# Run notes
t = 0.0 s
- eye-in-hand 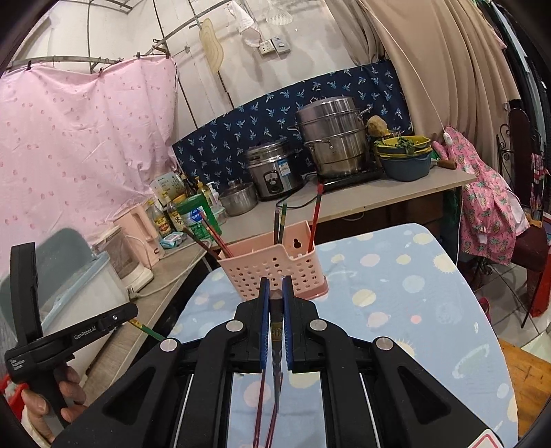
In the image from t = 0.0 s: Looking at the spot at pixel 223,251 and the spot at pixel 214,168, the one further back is the spot at pixel 214,168.
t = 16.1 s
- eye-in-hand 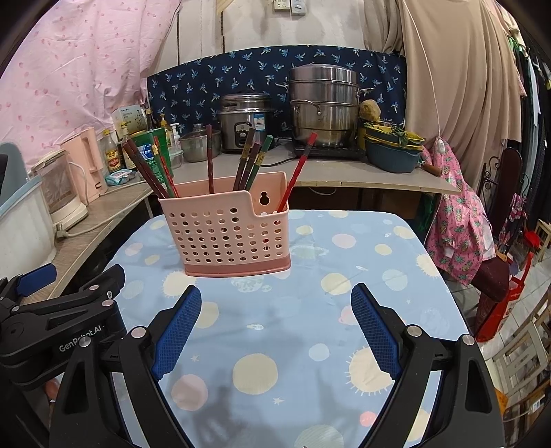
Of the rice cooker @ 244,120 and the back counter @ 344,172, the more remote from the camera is the rice cooker.
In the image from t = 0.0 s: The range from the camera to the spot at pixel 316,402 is 22.5 cm.
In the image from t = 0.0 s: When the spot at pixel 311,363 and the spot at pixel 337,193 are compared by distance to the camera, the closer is the spot at pixel 311,363.
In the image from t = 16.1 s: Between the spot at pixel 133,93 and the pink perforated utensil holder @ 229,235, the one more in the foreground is the pink perforated utensil holder @ 229,235.
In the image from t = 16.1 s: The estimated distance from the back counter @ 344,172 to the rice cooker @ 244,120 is 44.5 cm.
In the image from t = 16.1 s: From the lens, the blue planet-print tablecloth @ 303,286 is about 31.6 cm away.
